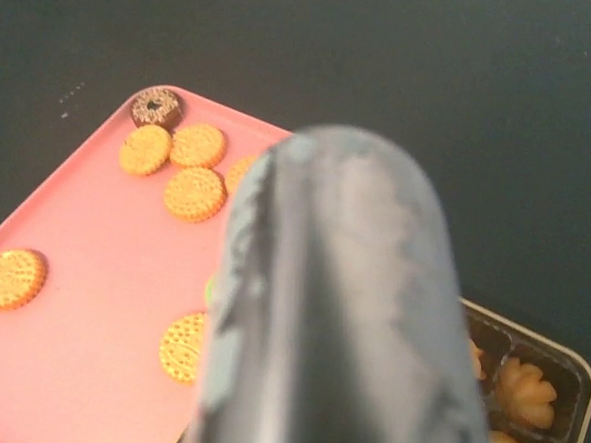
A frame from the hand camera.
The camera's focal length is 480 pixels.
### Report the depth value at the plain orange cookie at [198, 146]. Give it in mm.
about 400 mm

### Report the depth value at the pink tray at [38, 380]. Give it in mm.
about 317 mm

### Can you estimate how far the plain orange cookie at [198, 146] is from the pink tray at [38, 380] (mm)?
about 209 mm

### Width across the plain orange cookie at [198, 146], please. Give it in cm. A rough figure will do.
about 4 cm

